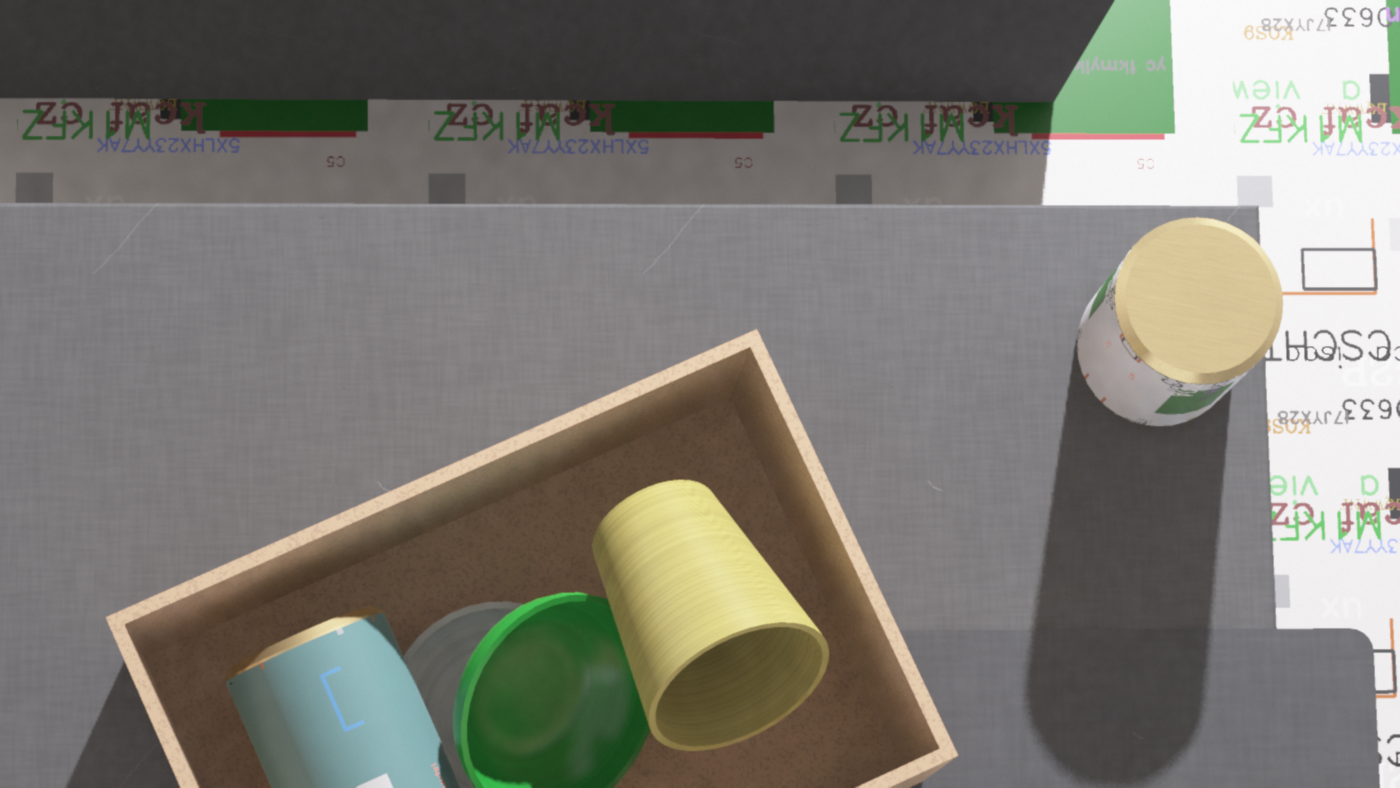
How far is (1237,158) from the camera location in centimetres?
248.2

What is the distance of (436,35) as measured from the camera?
231.1 centimetres

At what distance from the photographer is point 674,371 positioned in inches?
65.36

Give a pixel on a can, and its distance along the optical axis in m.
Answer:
(1180, 321), 1.690 m

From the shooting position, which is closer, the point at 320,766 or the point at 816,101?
the point at 320,766

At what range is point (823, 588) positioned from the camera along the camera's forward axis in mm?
1755

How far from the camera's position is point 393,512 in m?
1.66

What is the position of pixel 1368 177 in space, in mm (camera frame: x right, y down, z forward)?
(425, -138, 2485)

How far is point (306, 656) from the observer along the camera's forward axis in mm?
1645

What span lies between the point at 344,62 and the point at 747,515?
0.69m

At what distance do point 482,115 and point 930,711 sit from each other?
0.90 meters

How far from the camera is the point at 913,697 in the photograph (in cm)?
164.7

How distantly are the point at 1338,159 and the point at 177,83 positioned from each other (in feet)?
2.41

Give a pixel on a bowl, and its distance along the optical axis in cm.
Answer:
(550, 699), 170.9 cm

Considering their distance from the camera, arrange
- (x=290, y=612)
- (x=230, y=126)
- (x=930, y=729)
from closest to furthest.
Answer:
1. (x=930, y=729)
2. (x=290, y=612)
3. (x=230, y=126)

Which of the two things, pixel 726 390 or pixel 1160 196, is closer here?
pixel 726 390

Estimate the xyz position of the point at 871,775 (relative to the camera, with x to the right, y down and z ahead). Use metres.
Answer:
(0.077, 0.171, 1.751)

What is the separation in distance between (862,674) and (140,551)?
329 mm

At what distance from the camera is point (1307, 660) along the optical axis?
5.831 feet
